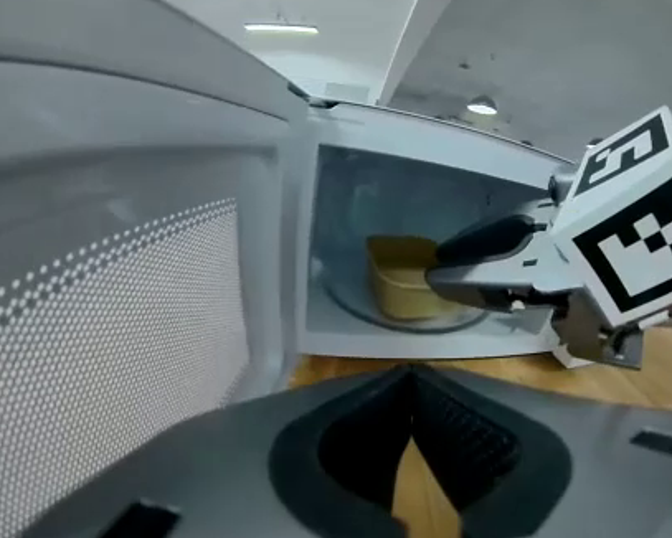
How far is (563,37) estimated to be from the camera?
4.472ft

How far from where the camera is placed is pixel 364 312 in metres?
0.264

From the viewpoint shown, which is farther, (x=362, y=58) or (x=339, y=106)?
(x=362, y=58)

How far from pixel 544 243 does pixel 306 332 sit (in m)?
0.213

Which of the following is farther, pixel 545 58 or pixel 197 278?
pixel 545 58

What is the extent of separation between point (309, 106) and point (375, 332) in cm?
20.8

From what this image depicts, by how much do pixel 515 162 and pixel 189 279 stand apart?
234 millimetres

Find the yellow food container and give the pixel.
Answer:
(397, 281)

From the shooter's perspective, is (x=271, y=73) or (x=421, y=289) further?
(x=421, y=289)

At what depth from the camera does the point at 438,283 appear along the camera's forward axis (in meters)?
0.185

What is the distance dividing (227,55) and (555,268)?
17.4 centimetres

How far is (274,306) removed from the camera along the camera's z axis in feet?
0.592

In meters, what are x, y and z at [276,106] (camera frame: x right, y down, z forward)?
(-0.033, -0.079, 0.111)

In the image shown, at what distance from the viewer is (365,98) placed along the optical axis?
12.555ft

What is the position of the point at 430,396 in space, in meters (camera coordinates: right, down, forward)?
(0.034, 0.051, 0.088)

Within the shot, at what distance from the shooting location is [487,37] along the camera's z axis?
2042 millimetres

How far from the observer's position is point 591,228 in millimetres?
62

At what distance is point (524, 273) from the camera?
0.118 meters
